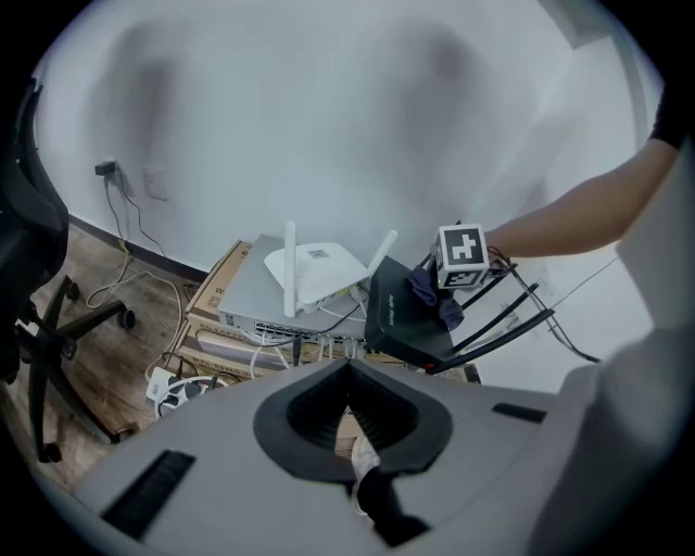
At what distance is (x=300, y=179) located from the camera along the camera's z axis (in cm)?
31.6

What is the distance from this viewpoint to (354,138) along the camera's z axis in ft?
0.868

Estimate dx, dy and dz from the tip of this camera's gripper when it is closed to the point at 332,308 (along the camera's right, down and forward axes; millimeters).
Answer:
(-33, -2, 159)

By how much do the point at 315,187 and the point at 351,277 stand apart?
215 millimetres

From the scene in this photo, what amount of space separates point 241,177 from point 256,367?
0.413m

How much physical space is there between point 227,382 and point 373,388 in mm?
385

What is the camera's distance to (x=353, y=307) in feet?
0.944

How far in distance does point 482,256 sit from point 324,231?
337mm

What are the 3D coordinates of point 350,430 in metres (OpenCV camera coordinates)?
(0.006, 0.417, 0.352)

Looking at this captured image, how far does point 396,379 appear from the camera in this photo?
0.246 feet

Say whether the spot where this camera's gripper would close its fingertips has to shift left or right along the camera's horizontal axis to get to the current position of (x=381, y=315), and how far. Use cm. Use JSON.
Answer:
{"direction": "right", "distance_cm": 4.3}

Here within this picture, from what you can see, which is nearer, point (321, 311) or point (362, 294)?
point (321, 311)

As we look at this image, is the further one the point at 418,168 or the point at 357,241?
the point at 357,241

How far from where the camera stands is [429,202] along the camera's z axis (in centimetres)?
34.6

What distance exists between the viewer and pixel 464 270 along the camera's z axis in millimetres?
197

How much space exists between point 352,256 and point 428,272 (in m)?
0.180

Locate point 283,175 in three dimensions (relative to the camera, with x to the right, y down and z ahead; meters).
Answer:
(-0.138, -0.223, 0.307)

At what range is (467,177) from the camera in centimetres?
29.9

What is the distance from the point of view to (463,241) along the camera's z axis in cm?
19.8

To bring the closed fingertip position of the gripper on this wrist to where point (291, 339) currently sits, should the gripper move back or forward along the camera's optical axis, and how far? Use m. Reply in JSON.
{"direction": "forward", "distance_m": 0.125}

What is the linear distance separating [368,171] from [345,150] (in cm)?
6.3

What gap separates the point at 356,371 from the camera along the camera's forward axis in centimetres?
9.4

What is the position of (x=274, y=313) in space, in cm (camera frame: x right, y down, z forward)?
(-10.4, 4.9, 21.7)

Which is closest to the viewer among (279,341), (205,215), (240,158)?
(279,341)

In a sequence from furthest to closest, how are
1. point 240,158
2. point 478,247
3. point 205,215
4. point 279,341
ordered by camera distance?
point 205,215 → point 240,158 → point 279,341 → point 478,247

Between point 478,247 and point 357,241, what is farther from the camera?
point 357,241

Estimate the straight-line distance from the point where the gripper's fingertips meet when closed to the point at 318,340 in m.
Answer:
0.151
